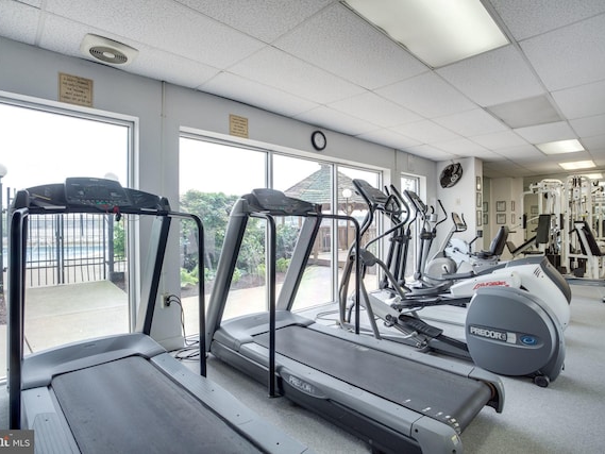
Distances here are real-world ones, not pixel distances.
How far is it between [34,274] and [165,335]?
114 cm

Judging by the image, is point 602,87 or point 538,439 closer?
point 538,439

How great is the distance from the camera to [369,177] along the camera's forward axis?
5865 mm

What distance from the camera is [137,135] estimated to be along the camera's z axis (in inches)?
116

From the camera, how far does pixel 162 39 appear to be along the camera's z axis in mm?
2341

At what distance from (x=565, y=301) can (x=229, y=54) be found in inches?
137

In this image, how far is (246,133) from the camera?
3656mm

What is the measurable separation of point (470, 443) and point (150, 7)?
3033mm

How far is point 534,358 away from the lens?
238 centimetres

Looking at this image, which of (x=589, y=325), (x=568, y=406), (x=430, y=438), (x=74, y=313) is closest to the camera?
(x=430, y=438)

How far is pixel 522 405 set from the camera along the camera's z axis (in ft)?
7.15

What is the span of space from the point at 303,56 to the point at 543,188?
586cm

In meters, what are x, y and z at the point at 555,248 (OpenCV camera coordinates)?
(4.79, 0.40, 6.47)

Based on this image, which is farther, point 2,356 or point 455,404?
point 2,356

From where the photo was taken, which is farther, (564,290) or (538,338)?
(564,290)

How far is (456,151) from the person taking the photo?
19.7 feet

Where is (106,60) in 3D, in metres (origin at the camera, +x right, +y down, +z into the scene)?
(-1.49, -1.27, 2.58)

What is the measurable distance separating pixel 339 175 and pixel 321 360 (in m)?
3.32

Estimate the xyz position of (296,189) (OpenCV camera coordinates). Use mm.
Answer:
(-86, -510, 4668)

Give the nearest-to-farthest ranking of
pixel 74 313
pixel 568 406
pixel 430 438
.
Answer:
1. pixel 430 438
2. pixel 568 406
3. pixel 74 313

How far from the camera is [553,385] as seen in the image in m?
2.45

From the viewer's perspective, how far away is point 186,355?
2.95 metres

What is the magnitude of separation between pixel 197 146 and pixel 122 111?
84cm
